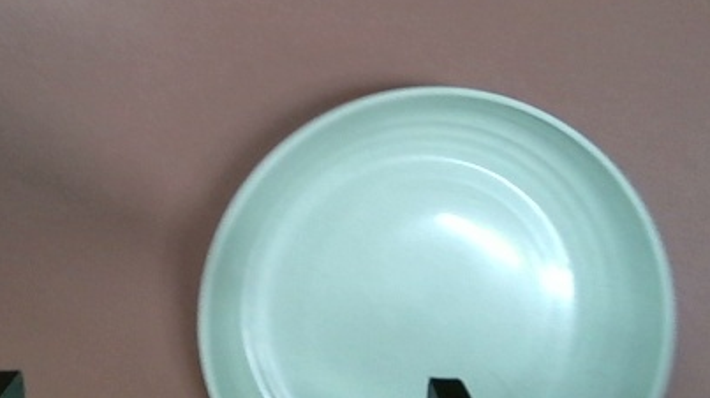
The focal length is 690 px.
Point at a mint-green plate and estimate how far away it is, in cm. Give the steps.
Position in the image: (441, 312)
Edges: (207, 386), (657, 236)
Apparent span = √((657 - 207)² + (386 - 236)²) = 474 px
Real span ≈ 19.9 cm
Distance = focal length · real span / apparent span = 690 · 19.9 / 474 = 29.0 cm
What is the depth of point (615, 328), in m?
0.294
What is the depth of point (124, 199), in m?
0.310
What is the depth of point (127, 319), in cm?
31.1
